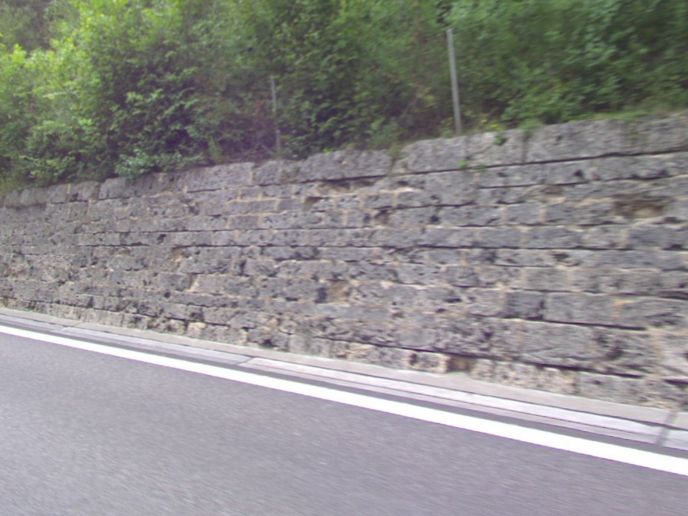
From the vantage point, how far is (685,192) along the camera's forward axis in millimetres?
5264

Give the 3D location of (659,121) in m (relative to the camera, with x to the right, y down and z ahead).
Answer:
(2.64, -1.13, 5.44)

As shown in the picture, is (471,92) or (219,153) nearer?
(471,92)

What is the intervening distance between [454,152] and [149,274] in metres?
4.82

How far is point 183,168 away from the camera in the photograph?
28.6 feet

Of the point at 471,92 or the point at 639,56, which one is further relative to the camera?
the point at 471,92

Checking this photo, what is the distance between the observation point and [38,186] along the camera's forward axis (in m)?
11.1

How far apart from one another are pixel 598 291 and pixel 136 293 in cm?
616

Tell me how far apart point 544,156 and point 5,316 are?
30.9ft

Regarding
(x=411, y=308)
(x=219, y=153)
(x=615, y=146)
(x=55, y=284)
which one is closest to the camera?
(x=615, y=146)

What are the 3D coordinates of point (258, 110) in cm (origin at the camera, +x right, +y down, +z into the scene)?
(-127, -213, 873)

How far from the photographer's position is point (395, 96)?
7264mm

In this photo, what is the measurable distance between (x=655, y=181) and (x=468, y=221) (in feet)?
5.18

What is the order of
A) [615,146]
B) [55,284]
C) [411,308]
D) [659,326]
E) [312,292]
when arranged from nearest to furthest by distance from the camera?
[659,326], [615,146], [411,308], [312,292], [55,284]

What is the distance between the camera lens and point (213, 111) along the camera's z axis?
8572 mm

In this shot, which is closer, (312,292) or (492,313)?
(492,313)

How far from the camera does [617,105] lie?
6.22 meters

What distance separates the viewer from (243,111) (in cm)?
884

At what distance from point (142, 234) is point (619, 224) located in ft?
21.1

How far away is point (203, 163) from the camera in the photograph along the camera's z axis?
8.61m

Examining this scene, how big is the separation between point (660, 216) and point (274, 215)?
413 cm

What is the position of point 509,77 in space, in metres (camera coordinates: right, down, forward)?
(1.72, -1.85, 6.51)

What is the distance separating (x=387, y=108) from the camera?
785cm
